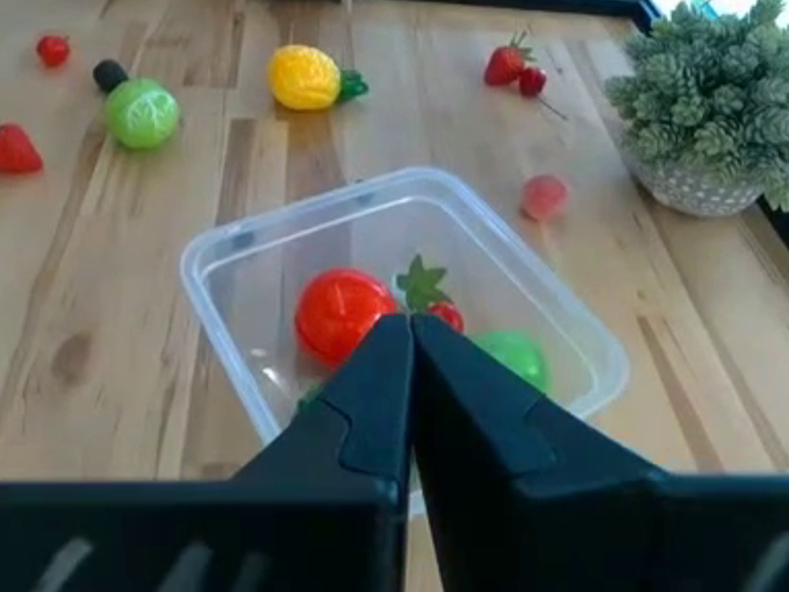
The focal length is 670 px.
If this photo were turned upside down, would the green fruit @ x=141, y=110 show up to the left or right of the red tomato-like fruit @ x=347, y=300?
Right

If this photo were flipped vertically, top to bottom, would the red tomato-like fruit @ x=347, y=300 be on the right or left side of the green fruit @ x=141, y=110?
Right

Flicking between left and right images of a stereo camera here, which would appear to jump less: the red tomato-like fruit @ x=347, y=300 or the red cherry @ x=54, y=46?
The red cherry

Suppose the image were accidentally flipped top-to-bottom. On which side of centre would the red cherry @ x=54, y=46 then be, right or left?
Left

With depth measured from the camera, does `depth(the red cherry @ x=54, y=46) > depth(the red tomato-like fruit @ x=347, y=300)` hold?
Yes

